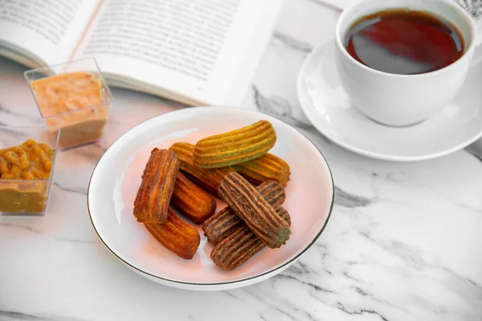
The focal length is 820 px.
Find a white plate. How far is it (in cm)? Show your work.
Location: (201, 268)
Endpoints: (87, 203), (331, 196)
Size in pixels = √((331 - 87)² + (203 - 196)²) = 244 px
Real size ≈ 16.6 cm
Depth = focal length × real size / size in pixels = 820 × 16.6 / 244 = 55.8 cm
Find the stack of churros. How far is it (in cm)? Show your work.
Location: (223, 180)
Endpoints: (135, 207), (286, 184)
Size in pixels = √((286 - 135)² + (207 - 184)²) = 153 px
Real size ≈ 10.2 cm
Depth = focal length × real size / size in pixels = 820 × 10.2 / 153 = 54.7 cm
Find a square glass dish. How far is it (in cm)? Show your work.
Location: (72, 100)
Endpoints: (51, 66), (95, 140)
Size in pixels = √((95 - 51)² + (140 - 66)²) = 86 px
Real size ≈ 6.6 cm
Depth = focal length × real size / size in pixels = 820 × 6.6 / 86 = 62.9 cm
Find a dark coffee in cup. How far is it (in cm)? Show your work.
Location: (404, 41)
Endpoints: (345, 39), (463, 44)
Size in pixels = √((463 - 345)² + (44 - 39)²) = 118 px
Real size ≈ 8.5 cm
Depth = focal length × real size / size in pixels = 820 × 8.5 / 118 = 59.1 cm
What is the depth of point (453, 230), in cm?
56.4
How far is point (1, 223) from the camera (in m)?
0.58
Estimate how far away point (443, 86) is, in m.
0.56
